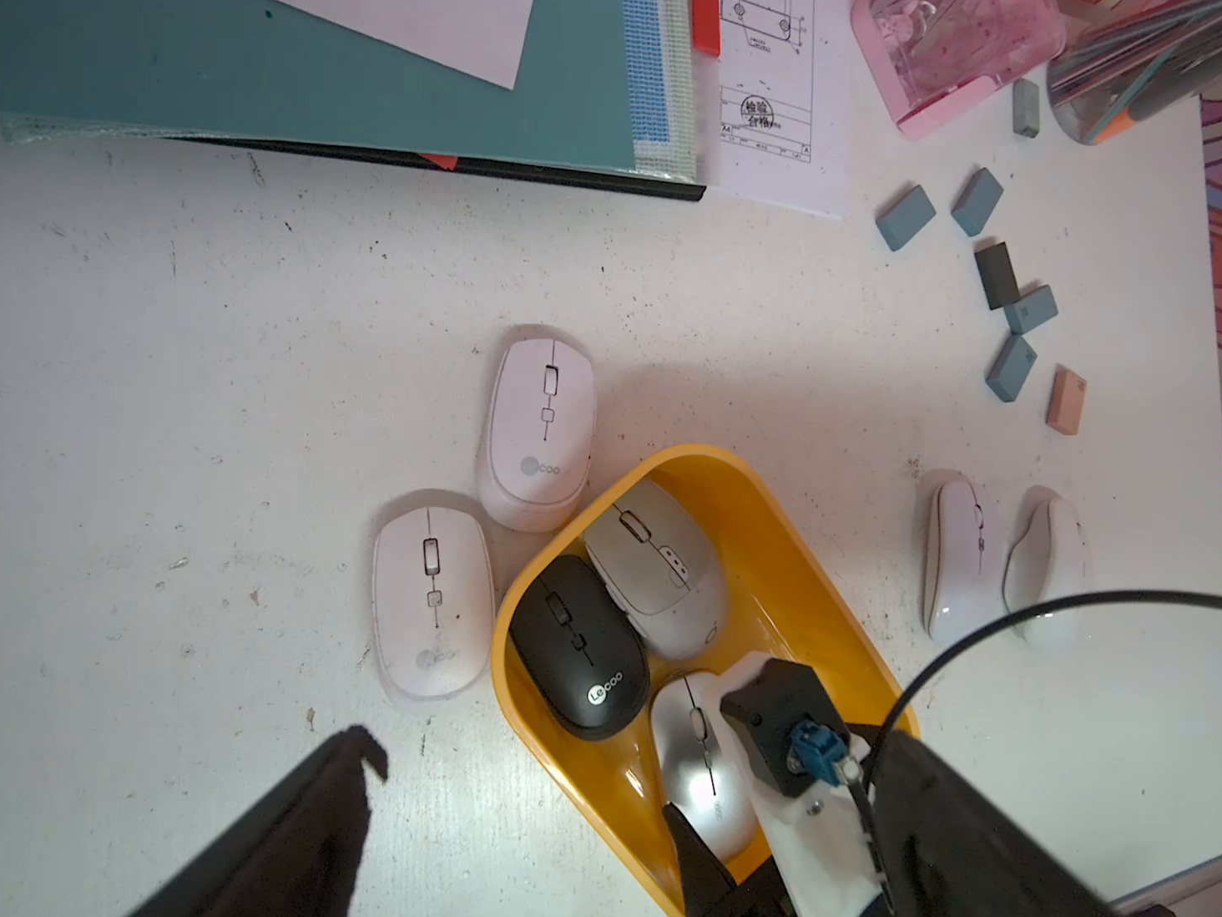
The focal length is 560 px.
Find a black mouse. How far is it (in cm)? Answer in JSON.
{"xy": [576, 642], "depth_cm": 29.9}
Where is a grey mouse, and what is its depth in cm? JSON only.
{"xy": [704, 785], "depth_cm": 30.9}
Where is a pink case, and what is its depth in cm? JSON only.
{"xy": [954, 23], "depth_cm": 41.8}
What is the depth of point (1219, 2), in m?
0.38
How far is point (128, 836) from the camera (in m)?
0.26
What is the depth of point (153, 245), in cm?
26.6
